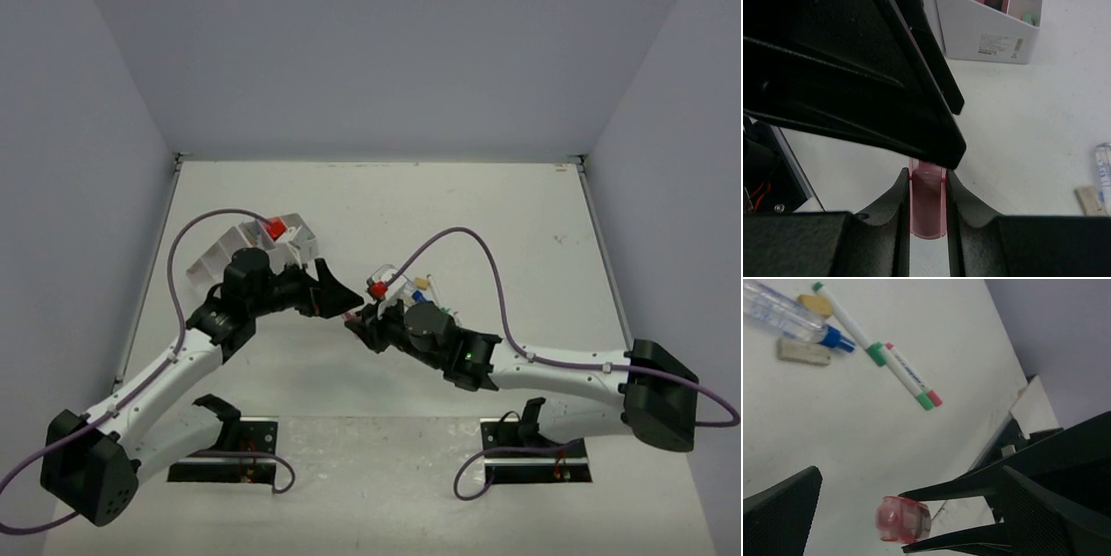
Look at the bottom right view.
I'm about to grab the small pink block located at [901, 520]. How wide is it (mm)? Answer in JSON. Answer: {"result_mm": 25}
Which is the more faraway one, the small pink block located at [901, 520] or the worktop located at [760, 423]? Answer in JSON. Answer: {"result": "worktop"}
